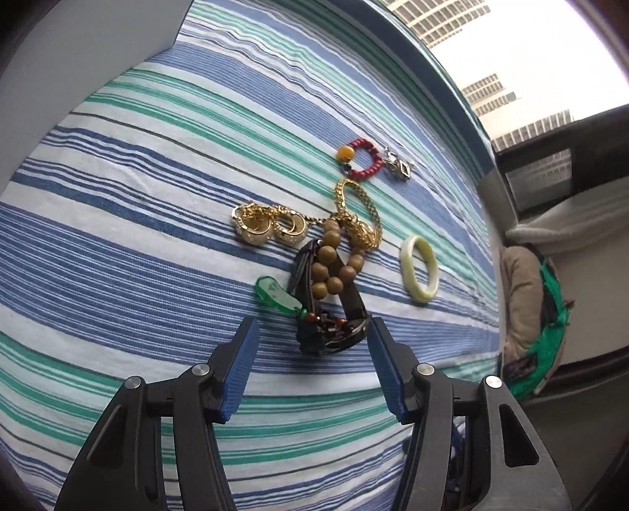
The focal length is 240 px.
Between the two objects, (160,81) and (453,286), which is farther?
(453,286)

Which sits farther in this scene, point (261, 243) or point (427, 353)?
point (427, 353)

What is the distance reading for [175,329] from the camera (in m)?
0.109

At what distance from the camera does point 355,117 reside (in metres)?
0.272

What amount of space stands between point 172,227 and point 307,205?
0.102 metres

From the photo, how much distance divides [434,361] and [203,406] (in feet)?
0.891

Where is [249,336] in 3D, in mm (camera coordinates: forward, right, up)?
(94, -25, -31)

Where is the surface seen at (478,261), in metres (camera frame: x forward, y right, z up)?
(0.474, 0.389, -0.001)

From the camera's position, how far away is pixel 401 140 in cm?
34.6

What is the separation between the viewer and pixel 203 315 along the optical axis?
120 mm

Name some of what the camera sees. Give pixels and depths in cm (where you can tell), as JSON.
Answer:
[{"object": "red bead bracelet", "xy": [365, 161]}, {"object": "silver charm", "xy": [398, 164], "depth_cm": 28.1}, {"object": "striped cloth", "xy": [118, 236], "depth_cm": 9.8}, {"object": "pale jade bangle", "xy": [420, 273]}, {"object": "dark watch", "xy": [330, 338], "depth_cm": 12.9}, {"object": "wooden bead bracelet", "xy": [334, 271]}]

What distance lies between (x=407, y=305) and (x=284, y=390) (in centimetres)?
15.7

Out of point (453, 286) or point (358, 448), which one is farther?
point (453, 286)

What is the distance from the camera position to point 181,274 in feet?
0.385

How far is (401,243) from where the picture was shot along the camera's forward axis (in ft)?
0.843

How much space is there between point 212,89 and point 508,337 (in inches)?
40.93

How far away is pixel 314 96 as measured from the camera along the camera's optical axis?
9.06 inches

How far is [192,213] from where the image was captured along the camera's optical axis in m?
0.128
